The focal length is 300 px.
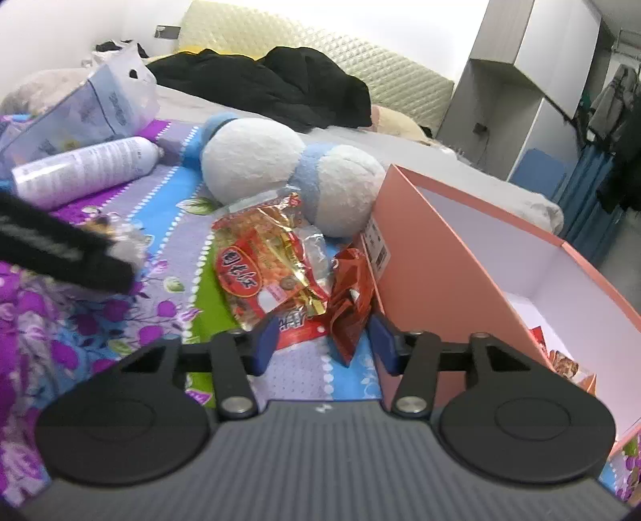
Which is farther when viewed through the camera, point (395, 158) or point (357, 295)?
point (395, 158)

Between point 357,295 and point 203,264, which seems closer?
point 357,295

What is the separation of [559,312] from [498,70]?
1919 millimetres

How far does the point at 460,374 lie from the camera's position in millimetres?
118

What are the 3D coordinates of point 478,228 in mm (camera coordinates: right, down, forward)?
(195, -26, 344)

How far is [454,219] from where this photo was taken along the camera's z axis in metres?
0.336

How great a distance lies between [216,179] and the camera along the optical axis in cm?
31.4

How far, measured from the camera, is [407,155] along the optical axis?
0.737 meters

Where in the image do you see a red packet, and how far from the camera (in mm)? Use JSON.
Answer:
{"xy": [296, 324], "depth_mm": 226}

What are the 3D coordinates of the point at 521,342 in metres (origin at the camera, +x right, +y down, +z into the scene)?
(0.079, 0.038, 0.097)

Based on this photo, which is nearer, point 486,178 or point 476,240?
point 476,240

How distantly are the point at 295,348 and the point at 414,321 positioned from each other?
8.8cm

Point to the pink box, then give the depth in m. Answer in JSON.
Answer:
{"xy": [440, 256], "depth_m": 0.175}

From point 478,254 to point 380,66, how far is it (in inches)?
66.90

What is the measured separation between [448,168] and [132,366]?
872 mm

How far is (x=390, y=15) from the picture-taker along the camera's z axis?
148.2cm

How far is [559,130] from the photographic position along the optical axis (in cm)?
150.7

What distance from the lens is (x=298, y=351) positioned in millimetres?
210

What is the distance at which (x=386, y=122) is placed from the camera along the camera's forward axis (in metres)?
1.084

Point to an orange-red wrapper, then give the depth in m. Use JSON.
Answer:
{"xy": [349, 304], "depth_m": 0.212}
